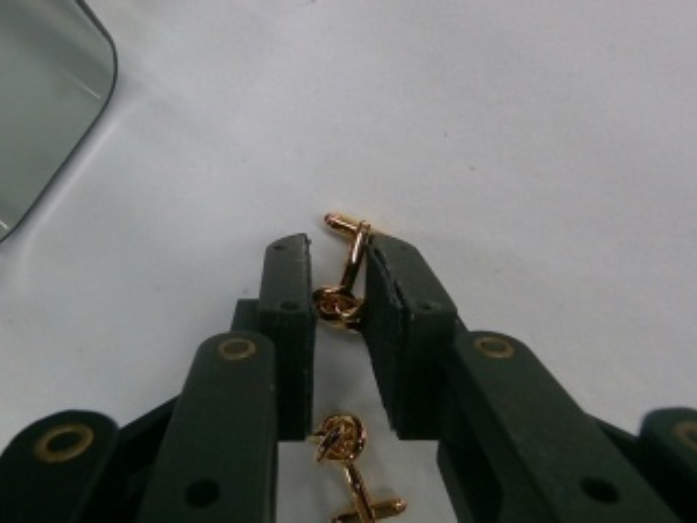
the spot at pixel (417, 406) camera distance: 8 centimetres
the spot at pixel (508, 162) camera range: 12 centimetres
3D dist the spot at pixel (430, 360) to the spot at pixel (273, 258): 3 centimetres
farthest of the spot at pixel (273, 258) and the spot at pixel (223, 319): The spot at pixel (223, 319)
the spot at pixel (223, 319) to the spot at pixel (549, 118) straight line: 9 centimetres
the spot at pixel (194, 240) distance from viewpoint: 11 centimetres
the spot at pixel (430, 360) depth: 8 centimetres
